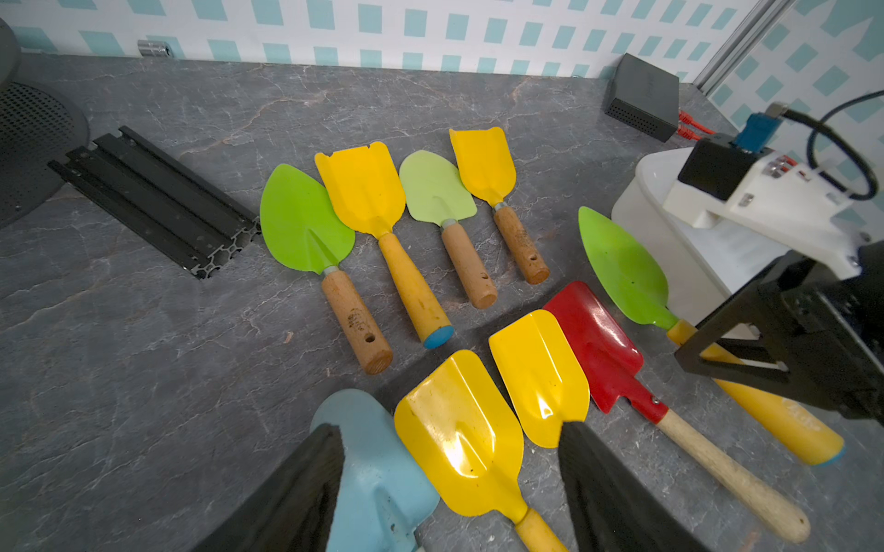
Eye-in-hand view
[request] How far must I translate sideways so my jaws align with the red shovel at (598, 333)?
[reply] Right: 0.136 m.
[request] Tell me how much farther the gripper must advance to line up with the red shovel at (598, 333).
[reply] About 0.158 m.
